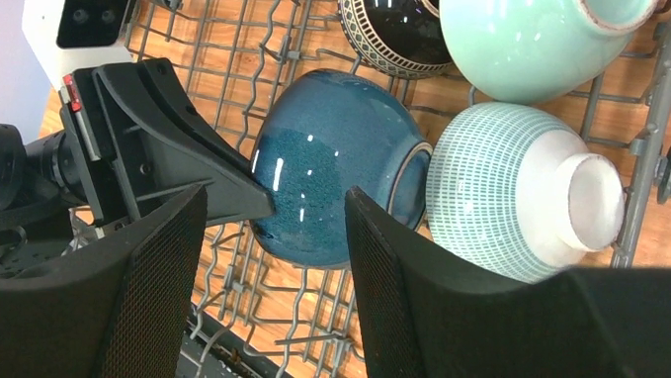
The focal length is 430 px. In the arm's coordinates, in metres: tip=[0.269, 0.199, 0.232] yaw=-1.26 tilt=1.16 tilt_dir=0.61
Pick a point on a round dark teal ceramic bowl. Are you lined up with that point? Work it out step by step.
Round dark teal ceramic bowl: at (340, 140)
Where the gripper would land if lowered straight down: (443, 211)
Gap right in the image ≈ -0.009 m
Gap up in the image ≈ 0.031 m
Image right, in the arm's axes = (cos(yaw), sin(yaw)) = (cos(-1.26), sin(-1.26)) = (0.306, -0.952)
Image up, in the arm's axes = (-sin(yaw), cos(yaw)) = (0.952, 0.306)
Move = gap right * image right + gap up * image up = -0.009 * (0.306, -0.952) + 0.031 * (0.952, 0.306) = (0.027, 0.018) m
Goal = tip + move = (0.269, 0.199) + (0.027, 0.018) = (0.296, 0.217) m
Length of the move = sqrt(0.027^2 + 0.018^2) = 0.032 m
Lined up (within 0.02 m)? 0.032 >= 0.02, so no
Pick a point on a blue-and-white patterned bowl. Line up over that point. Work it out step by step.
Blue-and-white patterned bowl: at (524, 192)
Where the gripper would land if lowered straight down: (443, 211)
Gap right in the image ≈ 0.065 m
Gap up in the image ≈ 0.004 m
Image right, in the arm's axes = (cos(yaw), sin(yaw)) = (cos(-1.26), sin(-1.26)) = (0.306, -0.952)
Image up, in the arm's axes = (-sin(yaw), cos(yaw)) = (0.952, 0.306)
Move = gap right * image right + gap up * image up = 0.065 * (0.306, -0.952) + 0.004 * (0.952, 0.306) = (0.024, -0.061) m
Goal = tip + move = (0.269, 0.199) + (0.024, -0.061) = (0.293, 0.138) m
Length of the move = sqrt(0.024^2 + (-0.061)^2) = 0.066 m
Lined up before moving (within 0.02 m)? 0.066 >= 0.02, so no
